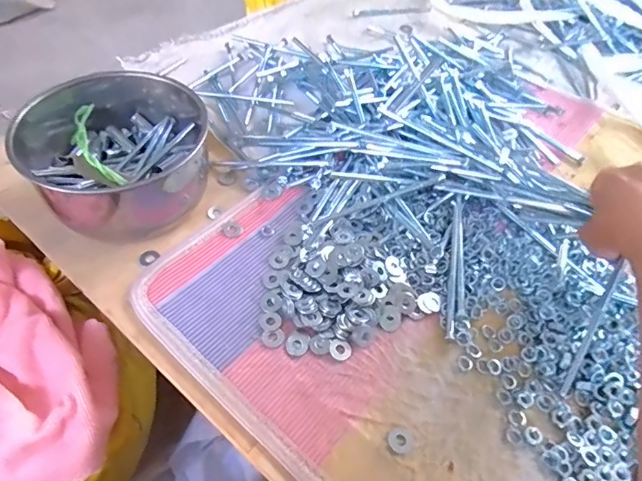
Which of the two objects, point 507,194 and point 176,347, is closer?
point 176,347

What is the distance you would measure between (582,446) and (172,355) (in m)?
0.33

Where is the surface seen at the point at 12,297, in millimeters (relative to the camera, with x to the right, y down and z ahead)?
(-287, 53, 418)

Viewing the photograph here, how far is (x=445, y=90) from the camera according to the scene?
1.861 ft

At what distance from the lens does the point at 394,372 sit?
37.1cm

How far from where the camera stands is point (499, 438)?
34.6cm

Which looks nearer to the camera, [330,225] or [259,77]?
[330,225]

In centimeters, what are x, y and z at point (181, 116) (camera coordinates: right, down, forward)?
(-14.7, -13.1, 47.6)

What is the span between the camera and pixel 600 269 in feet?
1.47

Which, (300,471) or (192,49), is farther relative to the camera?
(192,49)

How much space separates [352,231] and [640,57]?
0.61 meters

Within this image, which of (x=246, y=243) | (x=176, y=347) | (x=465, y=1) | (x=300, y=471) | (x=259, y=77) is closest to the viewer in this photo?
(x=300, y=471)

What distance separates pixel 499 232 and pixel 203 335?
1.022 feet

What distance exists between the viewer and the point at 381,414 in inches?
13.77

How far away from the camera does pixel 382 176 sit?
471mm

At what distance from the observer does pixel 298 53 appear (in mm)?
628

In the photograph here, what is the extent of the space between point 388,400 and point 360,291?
0.10 meters

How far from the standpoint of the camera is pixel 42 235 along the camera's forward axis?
1.398 ft

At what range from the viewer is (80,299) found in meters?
0.49

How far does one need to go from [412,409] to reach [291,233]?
7.67 inches

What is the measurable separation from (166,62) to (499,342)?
21.73 inches

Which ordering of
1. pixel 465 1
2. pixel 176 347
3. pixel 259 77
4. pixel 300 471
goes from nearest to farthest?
pixel 300 471, pixel 176 347, pixel 259 77, pixel 465 1

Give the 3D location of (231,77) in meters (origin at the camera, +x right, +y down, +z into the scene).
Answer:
(-0.125, -0.228, 0.629)
